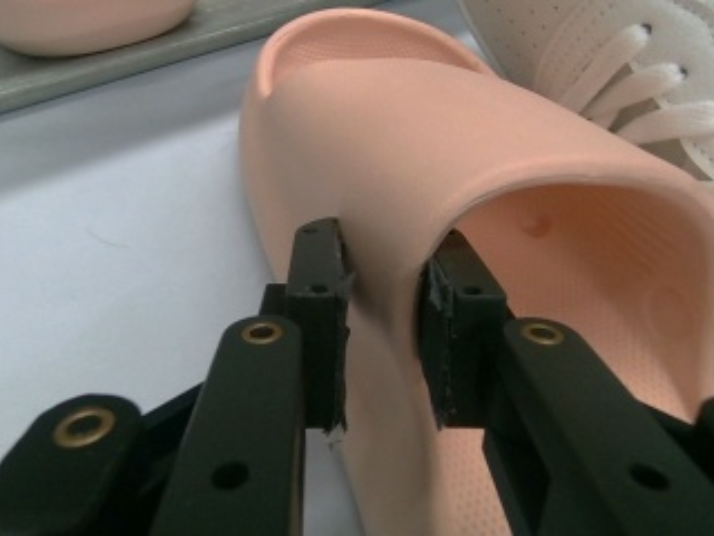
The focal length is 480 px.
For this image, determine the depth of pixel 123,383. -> The depth is 13.4 centimeters.
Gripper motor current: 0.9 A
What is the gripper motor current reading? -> The gripper motor current is 0.9 A.
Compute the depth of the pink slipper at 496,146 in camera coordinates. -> That's 8.8 centimeters.
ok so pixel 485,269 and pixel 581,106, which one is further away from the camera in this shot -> Pixel 581,106 sits farther back.
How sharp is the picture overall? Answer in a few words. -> Slightly soft, but clear enough
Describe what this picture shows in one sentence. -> A black two-jaw gripper has its jaws on either side of the edge of a pink slipper on a white surface, with part of a white lace-up shoe beside it.
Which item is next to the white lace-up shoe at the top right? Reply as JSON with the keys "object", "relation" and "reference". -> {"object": "pink slipper", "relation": "next to", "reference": "white lace-up shoe"}
